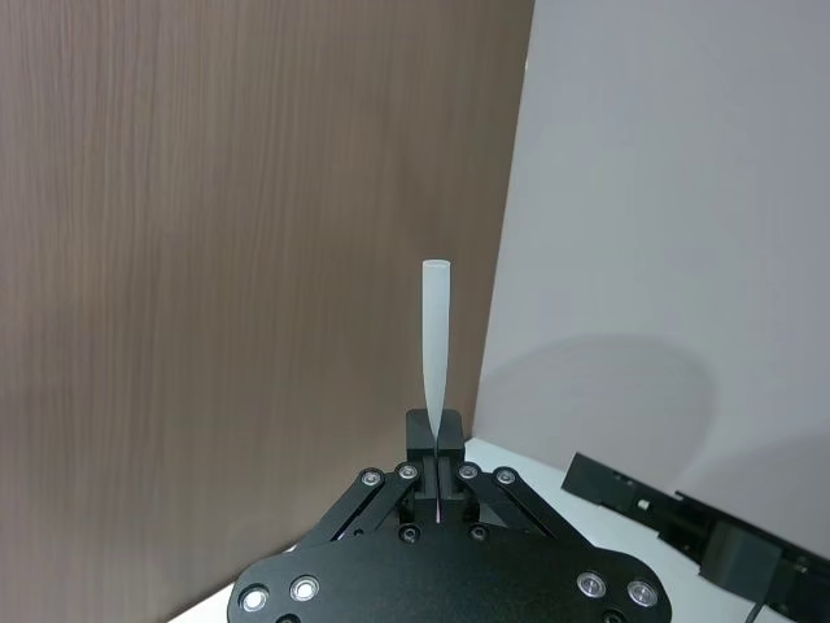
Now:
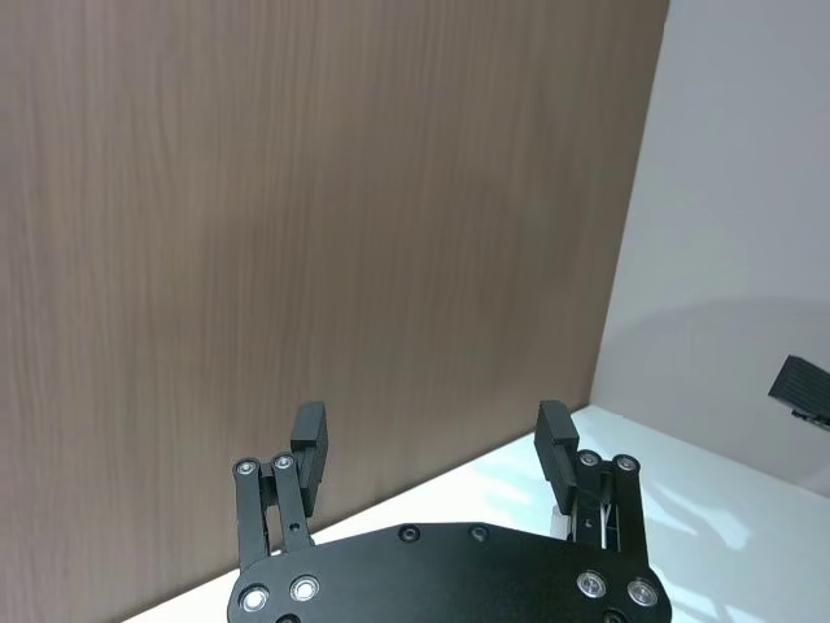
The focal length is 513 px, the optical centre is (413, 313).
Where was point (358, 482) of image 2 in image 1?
[228, 553]
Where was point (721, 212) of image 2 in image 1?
[577, 258]
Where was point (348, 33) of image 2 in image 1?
[191, 110]
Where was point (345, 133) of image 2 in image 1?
[193, 208]
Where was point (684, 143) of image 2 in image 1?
[542, 194]
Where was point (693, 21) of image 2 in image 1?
[544, 86]
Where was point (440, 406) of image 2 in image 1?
[315, 463]
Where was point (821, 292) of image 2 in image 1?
[659, 331]
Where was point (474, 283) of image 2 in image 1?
[344, 340]
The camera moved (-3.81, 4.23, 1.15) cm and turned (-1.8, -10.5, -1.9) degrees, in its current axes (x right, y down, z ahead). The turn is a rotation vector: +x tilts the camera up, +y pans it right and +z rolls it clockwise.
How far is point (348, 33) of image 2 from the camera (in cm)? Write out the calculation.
In image 1: (191, 110)
Lens distortion: small
With the camera's turn undone = (191, 110) rotated by (1.8, 10.5, 1.9) degrees = (300, 98)
Shift in y = 98 − 33 = 65 px
Pixels from centre = 98 − 313 = -215 px
Depth = (focal length × move down − pixels from centre × move ahead) ÷ shift = (513 × 4.23 − (-215) × 1.15) ÷ 65 = (2169.99 − (-247.25)) ÷ 65 = 2417.24 ÷ 65 = 37.2 cm
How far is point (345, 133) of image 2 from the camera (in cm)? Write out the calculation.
In image 1: (193, 208)
Lens distortion: small
With the camera's turn undone = (193, 208) rotated by (1.8, 10.5, 1.9) degrees = (300, 192)
Shift in y = 192 − 133 = 59 px
Pixels from centre = 192 − 313 = -121 px
Depth = (focal length × move down − pixels from centre × move ahead) ÷ shift = (513 × 4.23 − (-121) × 1.15) ÷ 59 = (2169.99 − (-139.15)) ÷ 59 = 2309.14 ÷ 59 = 39.1 cm
